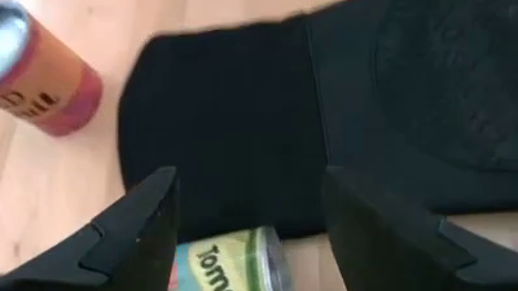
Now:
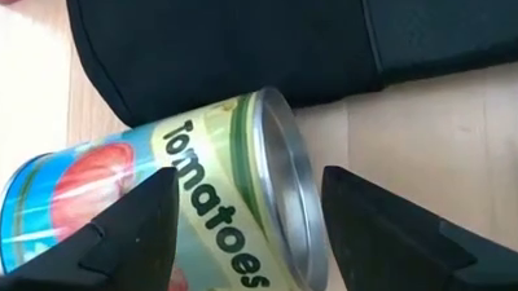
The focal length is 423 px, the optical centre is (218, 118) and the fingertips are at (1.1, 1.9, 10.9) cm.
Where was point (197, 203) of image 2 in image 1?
out of view
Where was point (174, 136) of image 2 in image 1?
[206, 256]
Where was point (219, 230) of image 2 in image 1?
out of view
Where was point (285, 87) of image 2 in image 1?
[276, 226]
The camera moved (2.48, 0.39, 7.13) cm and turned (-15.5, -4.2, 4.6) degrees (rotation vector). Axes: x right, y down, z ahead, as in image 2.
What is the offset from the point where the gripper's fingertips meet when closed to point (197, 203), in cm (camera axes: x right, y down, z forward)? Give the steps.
Match in image 1: out of view, so can't triangulate
Estimated depth ≈ 11.2 cm
Right of the camera = (x - centre x) · depth / focal length = (197 - 218) · 11.2 / 423 = -0.6 cm
Down from the camera = (y - centre y) · depth / focal length = (203 - 118) · 11.2 / 423 = 2.3 cm
Offset = (right, down, depth) - fingertips = (-0.6, 2.3, 11.2) - (1.1, 1.9, 10.9) = (-1.7, 0.4, 0.3) cm
Between the fingers? yes
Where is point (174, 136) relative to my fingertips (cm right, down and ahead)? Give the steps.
Match in image 1: (206, 256)
Lens distortion: small
With the camera's turn undone = (206, 256) rotated by (15.5, 4.2, -4.6) degrees = (243, 136)
Shift in x = 243 - 174 = 69 px
Pixels from centre = 243 - 218 = 25 px
Depth = (focal length · move right - pixels from centre · move ahead) / shift = (423 · 2.48 - 25 · 7.13) / 69 = (1049.04 - 178.25) / 69 = 870.79 / 69 = 12.6 cm
Right of the camera = (x - centre x) · depth / focal length = (174 - 218) · 12.6 / 423 = -1.3 cm
Down from the camera = (y - centre y) · depth / focal length = (136 - 118) · 12.6 / 423 = 0.5 cm
Offset = (right, down, depth) - fingertips = (-1.3, 0.5, 12.6) - (1.1, 1.9, 10.9) = (-2.4, -1.4, 1.7) cm
Between the fingers? no
